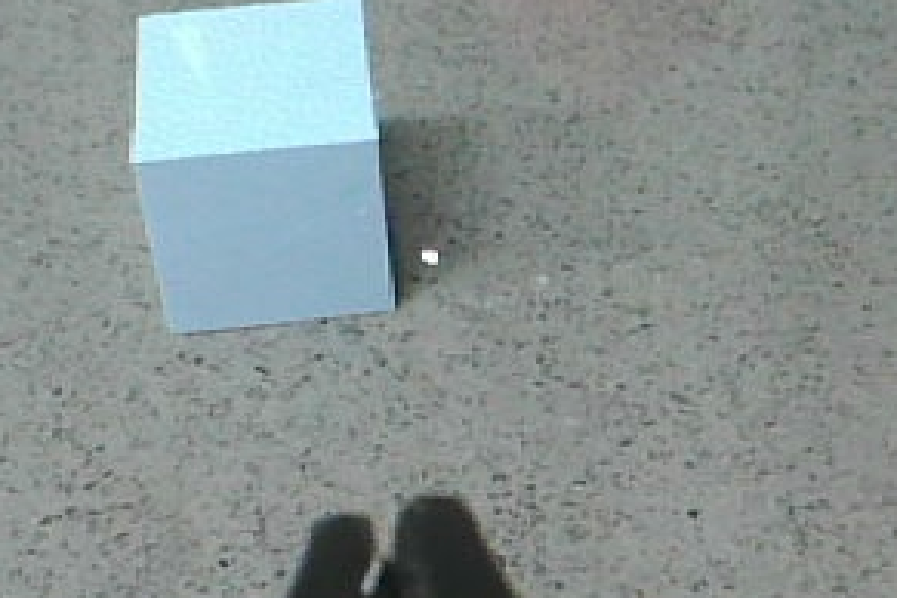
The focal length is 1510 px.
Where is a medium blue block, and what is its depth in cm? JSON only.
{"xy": [254, 152], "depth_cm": 36.2}
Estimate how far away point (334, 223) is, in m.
0.379
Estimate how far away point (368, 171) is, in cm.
36.9
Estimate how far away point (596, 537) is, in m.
0.345
